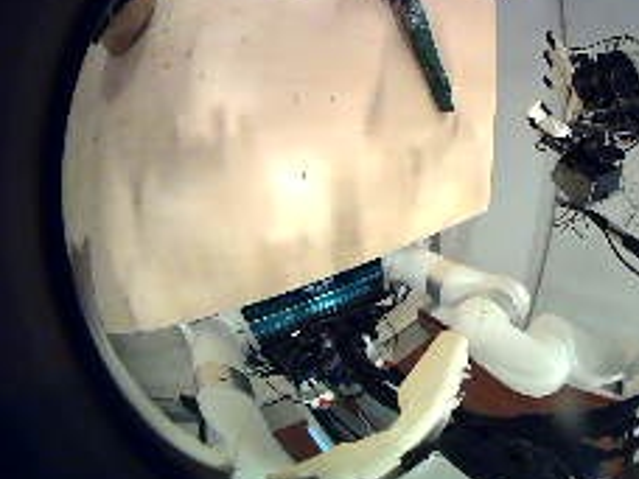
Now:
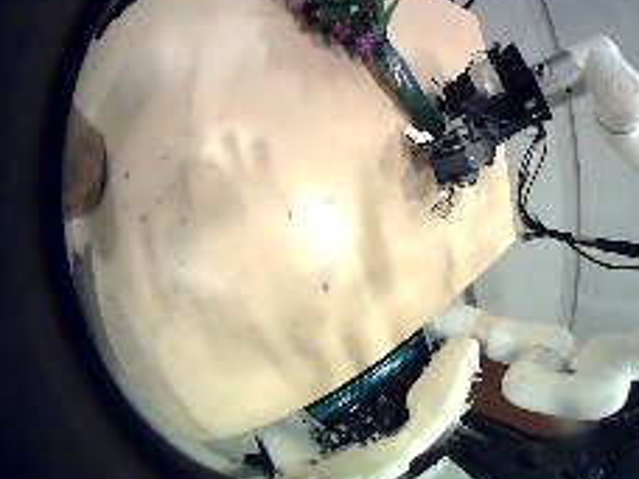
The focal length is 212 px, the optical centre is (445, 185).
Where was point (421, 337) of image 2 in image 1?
[379, 274]
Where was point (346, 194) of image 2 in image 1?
[346, 100]
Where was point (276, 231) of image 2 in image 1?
[278, 109]
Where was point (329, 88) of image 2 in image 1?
[356, 14]
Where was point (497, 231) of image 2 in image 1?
[473, 194]
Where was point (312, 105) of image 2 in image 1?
[340, 22]
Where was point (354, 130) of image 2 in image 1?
[368, 52]
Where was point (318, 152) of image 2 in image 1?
[333, 58]
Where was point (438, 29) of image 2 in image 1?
[459, 0]
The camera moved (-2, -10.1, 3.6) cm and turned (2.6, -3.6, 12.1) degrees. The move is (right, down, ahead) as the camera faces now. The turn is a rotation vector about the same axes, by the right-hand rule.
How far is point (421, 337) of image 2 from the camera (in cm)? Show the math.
In image 1: (379, 274)
Lens distortion: too large to triangulate
Estimated depth ~ 42.9 cm
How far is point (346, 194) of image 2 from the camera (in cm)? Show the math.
In image 1: (346, 100)
Lens distortion: too large to triangulate
Estimated depth ~ 28.8 cm
